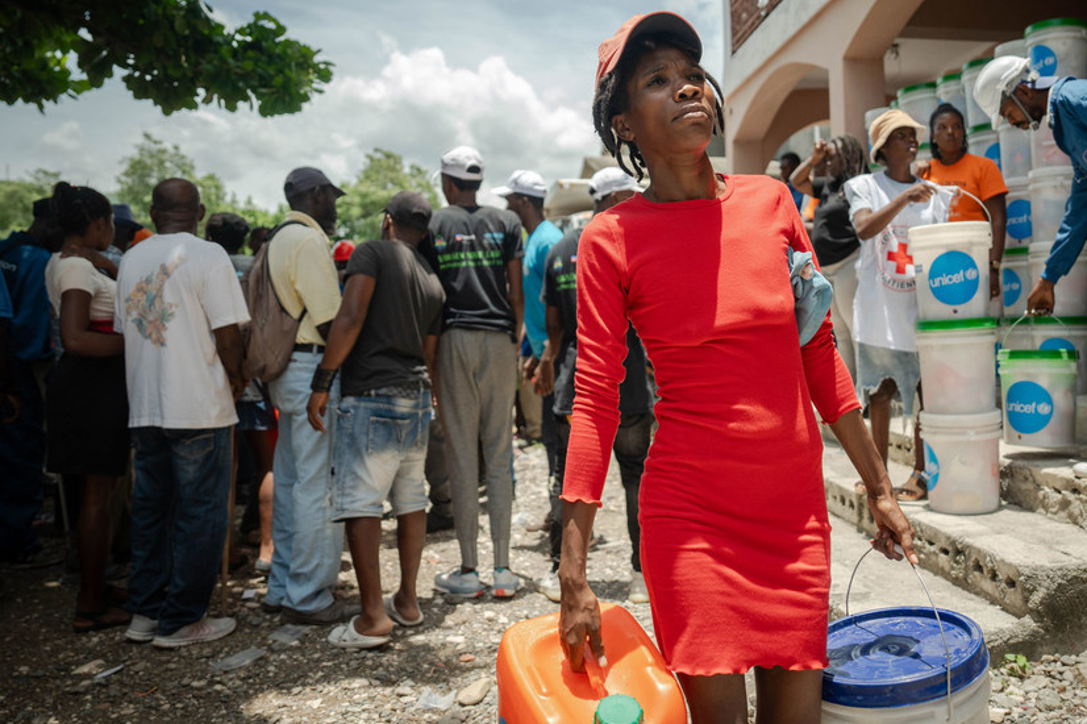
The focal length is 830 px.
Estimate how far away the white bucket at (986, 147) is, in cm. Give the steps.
Edges: (974, 126), (998, 165)
True size ≈ 30.2 cm
Size in pixels = √((998 - 974)² + (165 - 126)²) = 46 px
Depth = focal length × true size / size in pixels = 830 × 30.2 / 46 = 544.9 cm
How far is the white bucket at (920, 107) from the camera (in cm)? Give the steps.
Edges: (928, 82), (928, 127)
True size ≈ 32.9 cm
Size in pixels = 127 - 82 = 45 px
Depth = focal length × true size / size in pixels = 830 × 32.9 / 45 = 606.8 cm
